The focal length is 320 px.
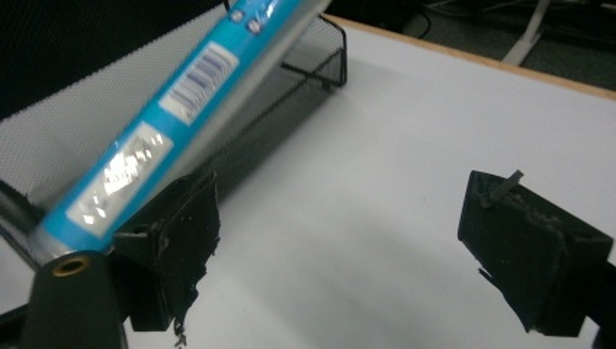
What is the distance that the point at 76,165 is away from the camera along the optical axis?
1.081ft

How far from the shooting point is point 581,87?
331mm

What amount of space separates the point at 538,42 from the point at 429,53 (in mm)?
1404

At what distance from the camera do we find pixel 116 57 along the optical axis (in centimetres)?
43.3

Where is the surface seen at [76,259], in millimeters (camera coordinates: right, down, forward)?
(-47, 17, 64)

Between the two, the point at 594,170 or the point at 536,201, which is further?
the point at 594,170

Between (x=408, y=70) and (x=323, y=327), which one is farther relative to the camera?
(x=408, y=70)

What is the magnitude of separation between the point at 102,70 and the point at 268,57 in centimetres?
31.1

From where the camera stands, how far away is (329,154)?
0.31 meters

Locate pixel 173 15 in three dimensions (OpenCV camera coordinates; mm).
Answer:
(-197, -234, 462)

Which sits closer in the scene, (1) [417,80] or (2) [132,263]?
(2) [132,263]

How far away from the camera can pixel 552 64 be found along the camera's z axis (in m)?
1.30

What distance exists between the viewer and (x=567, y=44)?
1377mm

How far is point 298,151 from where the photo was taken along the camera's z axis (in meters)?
0.31

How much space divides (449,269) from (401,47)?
0.980 ft

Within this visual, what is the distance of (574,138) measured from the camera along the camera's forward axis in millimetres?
290

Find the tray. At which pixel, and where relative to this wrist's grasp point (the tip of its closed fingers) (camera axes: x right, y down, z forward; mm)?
(71, 124), offset (-284, -65, 253)

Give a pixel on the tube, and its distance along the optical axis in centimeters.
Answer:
[167, 93], 22.0 centimeters

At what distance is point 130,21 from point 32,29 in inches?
4.23
